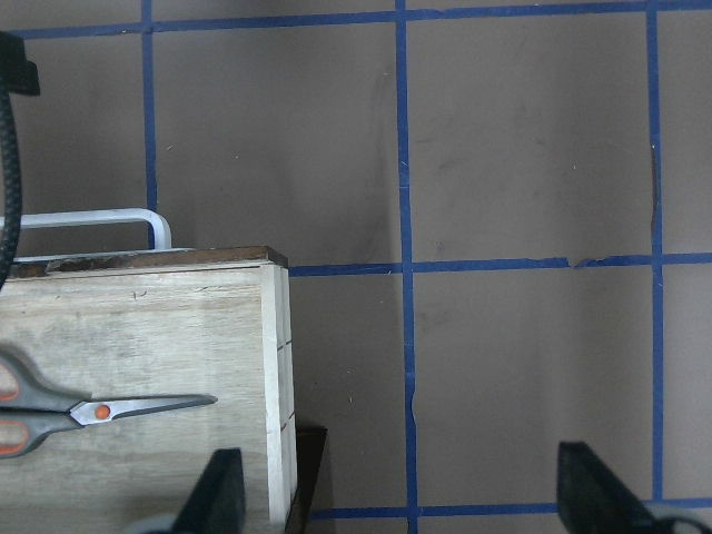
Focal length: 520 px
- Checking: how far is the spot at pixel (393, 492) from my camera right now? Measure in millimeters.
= 494
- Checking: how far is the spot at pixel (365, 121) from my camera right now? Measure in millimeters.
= 482
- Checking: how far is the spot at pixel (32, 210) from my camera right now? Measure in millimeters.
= 490
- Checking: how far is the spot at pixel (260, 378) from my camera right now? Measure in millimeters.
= 372
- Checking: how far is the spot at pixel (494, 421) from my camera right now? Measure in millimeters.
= 490
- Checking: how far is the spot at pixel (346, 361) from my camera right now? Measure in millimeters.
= 490
